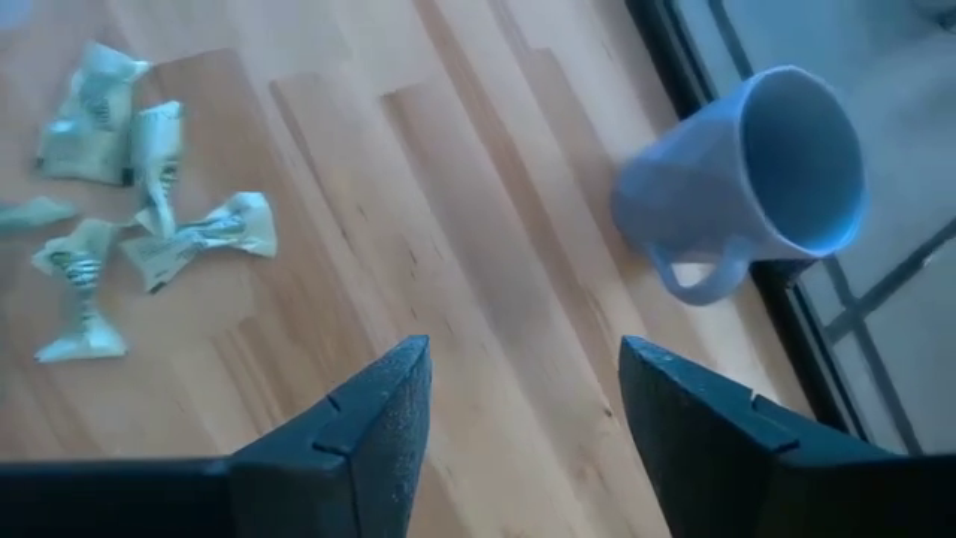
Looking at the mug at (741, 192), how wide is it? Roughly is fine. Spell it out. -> Eight centimetres.
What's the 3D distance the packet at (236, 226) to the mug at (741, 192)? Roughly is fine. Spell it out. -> Twenty-one centimetres.
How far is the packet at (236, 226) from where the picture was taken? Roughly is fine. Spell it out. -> Twenty-one centimetres.
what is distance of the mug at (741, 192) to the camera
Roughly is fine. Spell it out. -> Twenty centimetres.
